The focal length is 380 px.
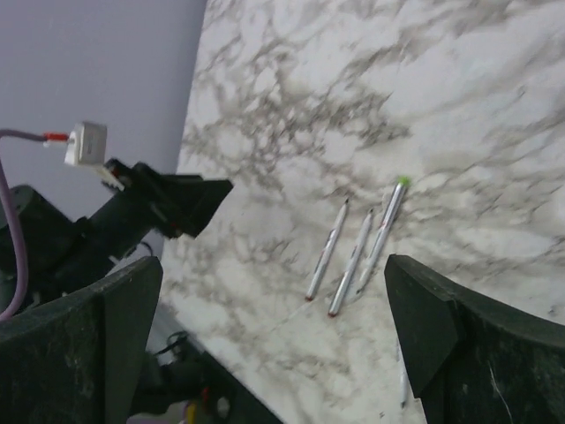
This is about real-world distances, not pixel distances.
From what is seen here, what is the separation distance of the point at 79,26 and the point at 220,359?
0.639 m

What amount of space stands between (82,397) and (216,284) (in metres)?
0.563

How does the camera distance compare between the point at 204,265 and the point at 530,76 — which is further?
the point at 204,265

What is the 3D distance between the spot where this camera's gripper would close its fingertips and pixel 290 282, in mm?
367

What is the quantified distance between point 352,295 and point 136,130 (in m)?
0.586

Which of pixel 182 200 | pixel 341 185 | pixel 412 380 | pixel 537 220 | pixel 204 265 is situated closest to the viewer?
pixel 412 380

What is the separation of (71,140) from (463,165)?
36.6 cm

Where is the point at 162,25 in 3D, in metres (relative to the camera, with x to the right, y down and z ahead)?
(-0.244, -0.382, 0.786)

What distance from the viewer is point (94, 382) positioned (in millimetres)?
98

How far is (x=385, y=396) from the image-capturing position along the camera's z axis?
1.249 ft

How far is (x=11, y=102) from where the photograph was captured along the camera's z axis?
657 millimetres

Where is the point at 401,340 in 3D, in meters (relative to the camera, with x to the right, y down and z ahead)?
(0.041, 0.045, 0.131)

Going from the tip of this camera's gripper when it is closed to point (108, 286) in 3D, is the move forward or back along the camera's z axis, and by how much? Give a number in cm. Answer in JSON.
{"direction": "back", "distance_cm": 4.3}

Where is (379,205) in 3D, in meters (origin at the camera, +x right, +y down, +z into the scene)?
(0.104, -0.007, 0.410)

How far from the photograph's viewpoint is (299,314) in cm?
48.8

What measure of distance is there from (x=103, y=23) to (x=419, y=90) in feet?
2.050

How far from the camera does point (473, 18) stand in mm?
351

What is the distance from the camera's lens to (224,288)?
2.062 ft

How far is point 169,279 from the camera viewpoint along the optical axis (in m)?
0.793

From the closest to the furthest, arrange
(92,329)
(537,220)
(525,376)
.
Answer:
(525,376) < (92,329) < (537,220)

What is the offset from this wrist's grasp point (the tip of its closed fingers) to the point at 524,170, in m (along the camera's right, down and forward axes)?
(0.200, -0.053, 0.155)

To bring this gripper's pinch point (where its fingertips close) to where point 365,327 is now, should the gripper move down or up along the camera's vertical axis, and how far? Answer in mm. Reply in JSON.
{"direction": "down", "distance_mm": 104}

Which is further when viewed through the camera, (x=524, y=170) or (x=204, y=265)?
(x=204, y=265)

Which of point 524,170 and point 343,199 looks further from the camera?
point 343,199

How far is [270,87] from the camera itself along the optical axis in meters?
0.586

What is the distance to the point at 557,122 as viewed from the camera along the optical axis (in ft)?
0.950

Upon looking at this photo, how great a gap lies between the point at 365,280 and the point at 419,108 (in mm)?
187
